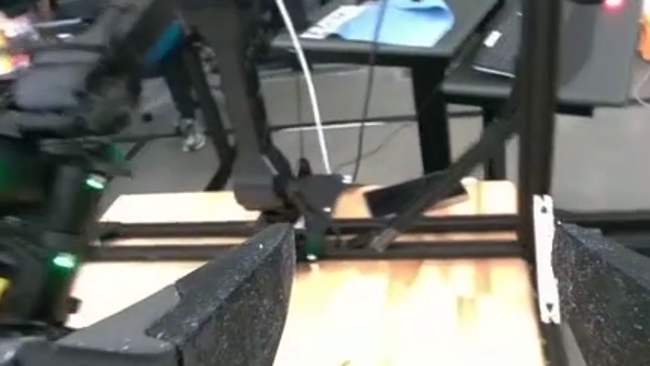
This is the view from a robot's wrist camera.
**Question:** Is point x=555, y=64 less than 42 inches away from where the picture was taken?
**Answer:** yes

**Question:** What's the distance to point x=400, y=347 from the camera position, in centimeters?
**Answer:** 62.1 centimeters

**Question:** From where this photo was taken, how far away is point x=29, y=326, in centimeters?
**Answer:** 34.1 centimeters

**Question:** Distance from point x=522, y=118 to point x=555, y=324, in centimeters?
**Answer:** 27.1 centimeters

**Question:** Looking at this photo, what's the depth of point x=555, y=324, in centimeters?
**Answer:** 59.1 centimeters

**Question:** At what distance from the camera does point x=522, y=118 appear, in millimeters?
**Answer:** 512 millimeters

